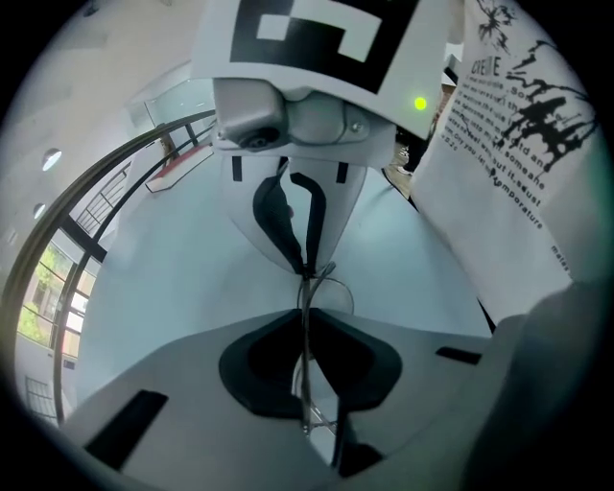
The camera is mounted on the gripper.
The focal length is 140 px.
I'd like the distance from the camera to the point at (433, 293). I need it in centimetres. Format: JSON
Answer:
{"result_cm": 12.5}
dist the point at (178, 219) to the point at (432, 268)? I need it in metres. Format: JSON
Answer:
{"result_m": 0.453}
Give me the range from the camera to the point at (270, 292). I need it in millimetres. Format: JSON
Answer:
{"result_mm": 149}
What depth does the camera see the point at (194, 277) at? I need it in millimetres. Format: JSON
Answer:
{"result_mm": 168}
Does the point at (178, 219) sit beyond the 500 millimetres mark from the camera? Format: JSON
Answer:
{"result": false}
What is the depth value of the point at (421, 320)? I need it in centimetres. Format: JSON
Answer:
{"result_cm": 11.2}
